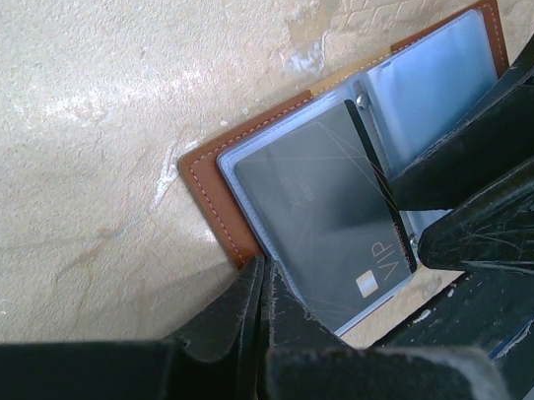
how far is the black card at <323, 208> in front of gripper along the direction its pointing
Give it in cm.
2.0 centimetres
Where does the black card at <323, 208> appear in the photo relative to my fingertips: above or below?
above
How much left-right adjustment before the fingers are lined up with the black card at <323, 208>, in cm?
right 2.4 centimetres
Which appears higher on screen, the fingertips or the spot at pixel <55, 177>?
the spot at pixel <55, 177>
